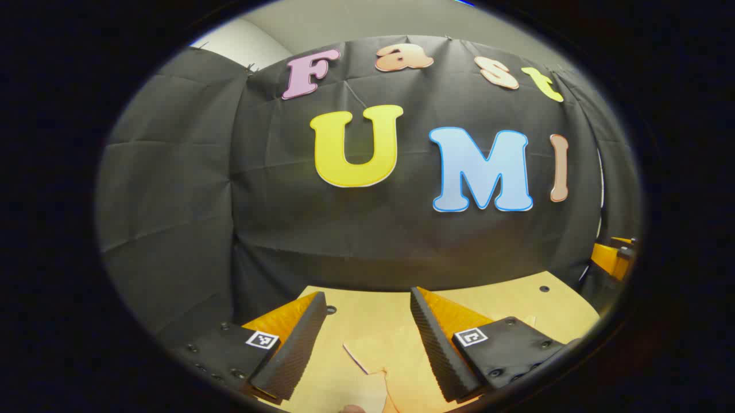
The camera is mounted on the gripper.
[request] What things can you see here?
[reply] Colourful letters, a dark cloth backdrop, a pale tabletop and gripper fingers.
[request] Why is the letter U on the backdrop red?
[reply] It isn't red; it's yellow.
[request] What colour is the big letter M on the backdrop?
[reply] The letter M is light blue with a brighter blue edge.
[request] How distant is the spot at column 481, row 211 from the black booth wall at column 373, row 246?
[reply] 0.45 m
